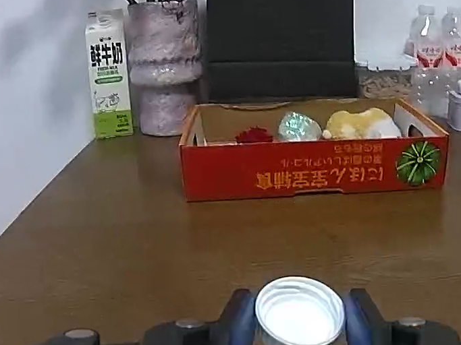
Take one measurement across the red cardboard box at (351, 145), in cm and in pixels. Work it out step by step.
True size ≈ 32.4 cm
Edges: (179, 153), (448, 141)
Size in the image = √((448 − 179)² + (153 − 141)²) = 269 px
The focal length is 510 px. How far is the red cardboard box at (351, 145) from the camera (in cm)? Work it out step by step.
Distance = focal length × true size / size in the image = 510 × 32.4 / 269 = 61.4 cm
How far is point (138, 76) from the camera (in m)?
0.84
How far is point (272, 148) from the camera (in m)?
0.58
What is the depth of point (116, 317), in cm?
38.6
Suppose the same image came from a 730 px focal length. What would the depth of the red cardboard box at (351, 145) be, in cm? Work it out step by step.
Distance = focal length × true size / size in the image = 730 × 32.4 / 269 = 87.9 cm
